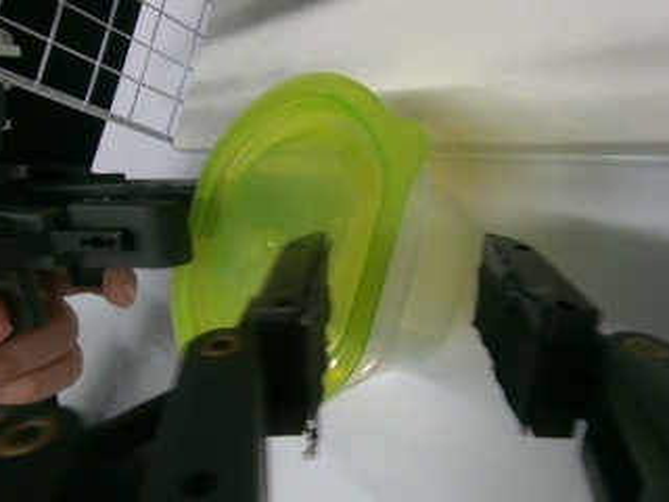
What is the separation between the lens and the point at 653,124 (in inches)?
4.40

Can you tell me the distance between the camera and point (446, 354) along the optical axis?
0.153m

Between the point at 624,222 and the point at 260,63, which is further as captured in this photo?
the point at 260,63

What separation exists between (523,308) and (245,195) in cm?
10.3

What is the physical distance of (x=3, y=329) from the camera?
0.615 ft

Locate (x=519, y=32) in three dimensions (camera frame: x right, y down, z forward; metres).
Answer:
(0.061, -0.072, 0.145)

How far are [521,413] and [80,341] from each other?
16.04 inches

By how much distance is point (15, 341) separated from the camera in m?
0.203

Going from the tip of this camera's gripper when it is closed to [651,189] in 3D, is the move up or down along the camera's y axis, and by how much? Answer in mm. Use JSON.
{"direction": "up", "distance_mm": 25}

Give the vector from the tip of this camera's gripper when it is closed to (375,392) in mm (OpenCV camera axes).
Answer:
(1, 45, 59)

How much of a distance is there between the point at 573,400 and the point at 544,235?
7.3 centimetres

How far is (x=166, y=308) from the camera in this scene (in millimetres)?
304

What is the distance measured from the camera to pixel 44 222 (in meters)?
0.165

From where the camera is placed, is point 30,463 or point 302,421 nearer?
point 30,463

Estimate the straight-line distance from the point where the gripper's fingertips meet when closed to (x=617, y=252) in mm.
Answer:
66

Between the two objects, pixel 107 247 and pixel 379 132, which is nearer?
pixel 379 132

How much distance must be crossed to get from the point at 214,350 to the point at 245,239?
0.086 m

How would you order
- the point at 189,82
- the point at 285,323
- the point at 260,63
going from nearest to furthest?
the point at 285,323 < the point at 260,63 < the point at 189,82

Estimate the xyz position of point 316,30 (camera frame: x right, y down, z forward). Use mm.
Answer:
(-9, -111, 228)

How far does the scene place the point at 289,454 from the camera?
0.195m

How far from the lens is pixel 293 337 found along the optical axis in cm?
7.3

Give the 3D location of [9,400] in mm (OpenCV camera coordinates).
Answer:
(-147, 68, 211)

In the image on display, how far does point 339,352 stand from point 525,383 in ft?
0.113

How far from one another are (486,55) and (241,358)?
0.136 meters

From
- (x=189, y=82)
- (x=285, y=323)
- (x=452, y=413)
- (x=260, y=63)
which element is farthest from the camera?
(x=189, y=82)

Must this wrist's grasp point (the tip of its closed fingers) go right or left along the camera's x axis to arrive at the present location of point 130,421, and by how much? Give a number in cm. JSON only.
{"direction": "left", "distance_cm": 4.4}

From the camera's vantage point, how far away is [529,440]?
0.128 metres
